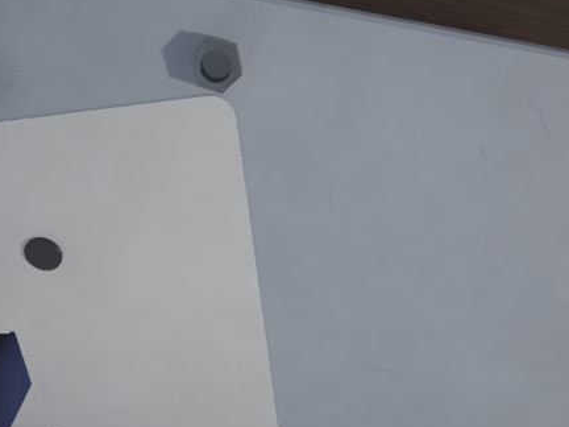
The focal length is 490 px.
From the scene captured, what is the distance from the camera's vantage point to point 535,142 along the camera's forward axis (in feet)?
0.76

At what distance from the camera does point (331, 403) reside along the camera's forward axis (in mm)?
302

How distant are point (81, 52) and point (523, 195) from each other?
0.21 meters

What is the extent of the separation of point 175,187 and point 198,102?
0.04 metres

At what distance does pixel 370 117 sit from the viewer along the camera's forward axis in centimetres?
22.3

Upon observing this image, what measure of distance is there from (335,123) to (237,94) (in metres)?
0.04

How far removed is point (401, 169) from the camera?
0.23 m

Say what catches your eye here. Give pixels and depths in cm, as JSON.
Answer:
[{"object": "coin", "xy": [42, 253], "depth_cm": 24.3}, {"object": "nut", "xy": [210, 79], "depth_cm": 20.5}]

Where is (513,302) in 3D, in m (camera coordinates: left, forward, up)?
(-0.119, 0.271, -0.047)

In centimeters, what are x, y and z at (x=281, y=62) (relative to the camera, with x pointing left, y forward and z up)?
(0.2, 21.0, 6.3)

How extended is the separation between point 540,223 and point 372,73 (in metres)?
0.11

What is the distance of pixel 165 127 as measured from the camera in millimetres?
219

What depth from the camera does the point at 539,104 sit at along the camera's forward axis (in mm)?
223

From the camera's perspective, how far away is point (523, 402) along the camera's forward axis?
304mm

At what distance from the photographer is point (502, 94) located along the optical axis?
221 millimetres
